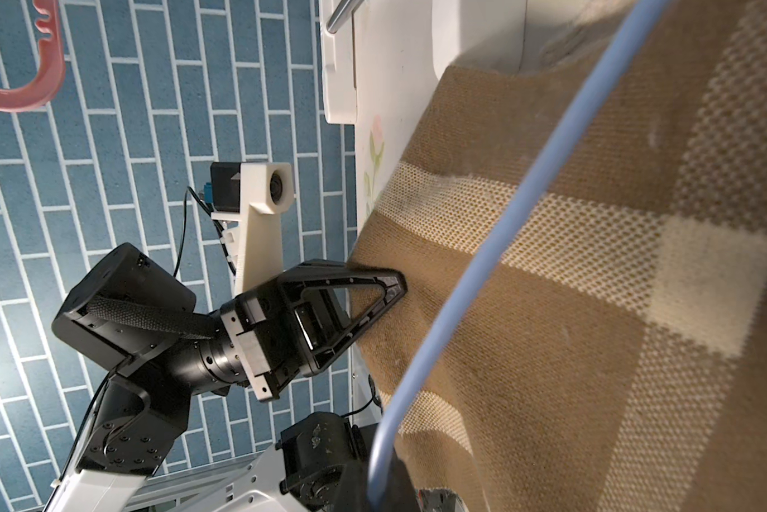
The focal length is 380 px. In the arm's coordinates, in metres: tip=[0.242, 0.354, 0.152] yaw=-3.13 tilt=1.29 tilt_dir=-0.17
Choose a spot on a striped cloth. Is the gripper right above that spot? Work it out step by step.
Striped cloth: pixel (652, 418)
Where the gripper would land: (609, 417)
Gap right in the picture ≈ 0.010 m
Gap up in the picture ≈ 0.007 m
Picture right, in the arm's axes = (cos(yaw), sin(yaw)) = (cos(-3.13), sin(-3.13)) = (-1.000, -0.012)
Picture up, in the arm's axes = (-sin(yaw), cos(yaw)) = (0.012, -1.000)
Move = gap right × picture right + gap up × picture up = 0.010 × (-1.000, -0.012) + 0.007 × (0.012, -1.000) = (-0.010, -0.007) m
New position = tip + move = (0.242, 0.354) + (-0.010, -0.007) = (0.232, 0.347) m
Distance to move = √((-0.010)² + (-0.007)²) = 0.012 m
Lined up (within 0.02 m)? 0.012 < 0.02, so yes
